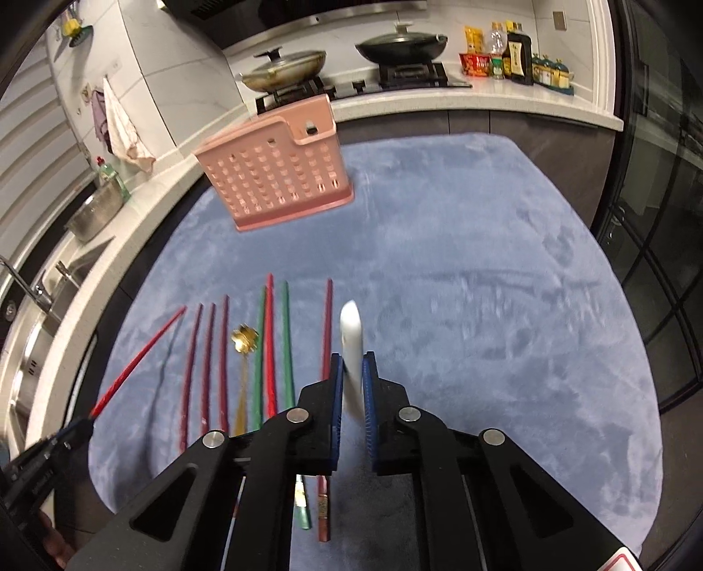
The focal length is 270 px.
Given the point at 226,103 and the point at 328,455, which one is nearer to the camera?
the point at 328,455

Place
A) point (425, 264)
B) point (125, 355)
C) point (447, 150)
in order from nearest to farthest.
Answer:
point (425, 264) → point (125, 355) → point (447, 150)

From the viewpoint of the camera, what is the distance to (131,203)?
0.59 metres

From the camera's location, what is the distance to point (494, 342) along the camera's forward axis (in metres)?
0.20

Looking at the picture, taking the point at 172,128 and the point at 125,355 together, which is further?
the point at 172,128

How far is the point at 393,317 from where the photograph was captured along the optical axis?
23.7cm

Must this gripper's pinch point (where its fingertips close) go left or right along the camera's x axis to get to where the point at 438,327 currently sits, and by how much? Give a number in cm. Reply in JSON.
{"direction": "right", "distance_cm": 7.0}

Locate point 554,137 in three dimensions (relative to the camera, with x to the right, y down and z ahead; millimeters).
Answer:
(598, -470, 537)

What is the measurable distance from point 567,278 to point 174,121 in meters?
1.05

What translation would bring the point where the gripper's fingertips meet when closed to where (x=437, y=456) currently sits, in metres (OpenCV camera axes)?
(0.018, 0.001, -0.076)

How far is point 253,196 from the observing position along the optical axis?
1.103 ft

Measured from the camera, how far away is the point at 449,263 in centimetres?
25.9

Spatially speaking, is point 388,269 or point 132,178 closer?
point 388,269

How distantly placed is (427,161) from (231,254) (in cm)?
33.6

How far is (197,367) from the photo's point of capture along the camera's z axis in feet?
0.82

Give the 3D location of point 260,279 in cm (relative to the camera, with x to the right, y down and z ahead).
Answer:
(-10.8, -1.9, 30.7)

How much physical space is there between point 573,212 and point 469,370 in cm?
27.6

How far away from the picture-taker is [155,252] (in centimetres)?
48.1

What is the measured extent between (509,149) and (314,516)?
581 millimetres

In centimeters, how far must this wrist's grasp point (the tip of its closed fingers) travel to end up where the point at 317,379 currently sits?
10.0

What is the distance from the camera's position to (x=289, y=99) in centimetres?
77.0

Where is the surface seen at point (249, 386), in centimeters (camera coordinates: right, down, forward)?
(-9.4, 8.3, 22.7)

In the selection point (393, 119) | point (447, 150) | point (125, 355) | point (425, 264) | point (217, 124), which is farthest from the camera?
point (217, 124)

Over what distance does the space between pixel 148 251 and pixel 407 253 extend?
20.96 inches

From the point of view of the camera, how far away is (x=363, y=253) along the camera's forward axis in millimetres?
294

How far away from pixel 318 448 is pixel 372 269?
8.97 inches

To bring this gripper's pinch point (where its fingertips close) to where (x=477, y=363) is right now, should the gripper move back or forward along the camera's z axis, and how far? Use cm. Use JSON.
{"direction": "forward", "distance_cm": 6.4}
